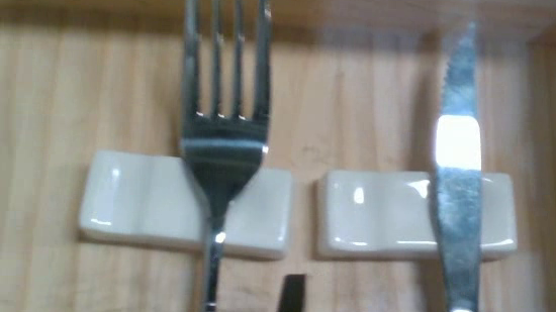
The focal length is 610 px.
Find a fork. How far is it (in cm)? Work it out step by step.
Pixel: (223, 148)
Endpoints: (182, 154), (262, 156)
Size in pixels = √((262 - 182)² + (156 - 154)²) = 80 px
Real size ≈ 2.9 cm
Distance = focal length × real size / size in pixels = 610 × 2.9 / 80 = 22.1 cm
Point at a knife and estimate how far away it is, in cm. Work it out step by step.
Pixel: (455, 200)
Endpoints: (432, 206), (480, 206)
Size in pixels = 480 - 432 = 48 px
Real size ≈ 1.9 cm
Distance = focal length × real size / size in pixels = 610 × 1.9 / 48 = 24.1 cm
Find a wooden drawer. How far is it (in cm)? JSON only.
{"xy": [91, 28], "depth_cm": 25.3}
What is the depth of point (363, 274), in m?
0.24
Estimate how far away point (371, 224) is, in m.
0.23
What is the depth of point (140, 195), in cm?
22.4
